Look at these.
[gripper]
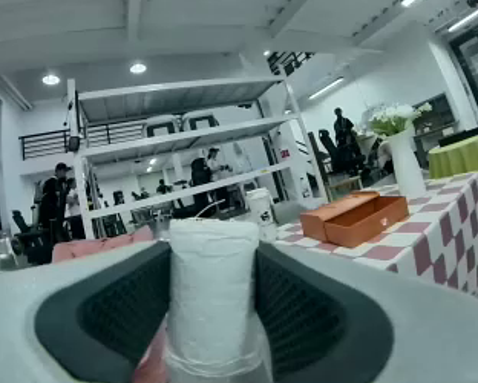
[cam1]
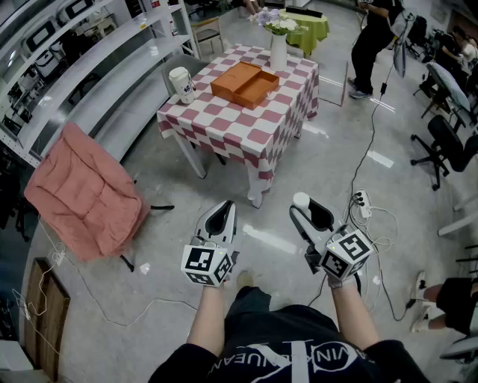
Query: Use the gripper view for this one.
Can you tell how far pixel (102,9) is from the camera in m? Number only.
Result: 1.56
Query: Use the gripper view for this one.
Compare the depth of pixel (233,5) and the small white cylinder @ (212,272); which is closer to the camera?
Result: small white cylinder @ (212,272)
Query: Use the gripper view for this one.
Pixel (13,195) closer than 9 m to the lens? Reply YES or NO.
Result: YES.
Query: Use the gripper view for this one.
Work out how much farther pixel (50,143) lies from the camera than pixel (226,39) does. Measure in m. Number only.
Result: 2.74
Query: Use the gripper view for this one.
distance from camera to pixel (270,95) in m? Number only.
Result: 2.56
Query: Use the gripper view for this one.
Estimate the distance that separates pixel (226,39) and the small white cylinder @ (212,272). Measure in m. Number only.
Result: 3.10
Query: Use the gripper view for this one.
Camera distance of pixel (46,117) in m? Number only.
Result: 5.08
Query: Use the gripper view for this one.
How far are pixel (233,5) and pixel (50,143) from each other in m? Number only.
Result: 6.26
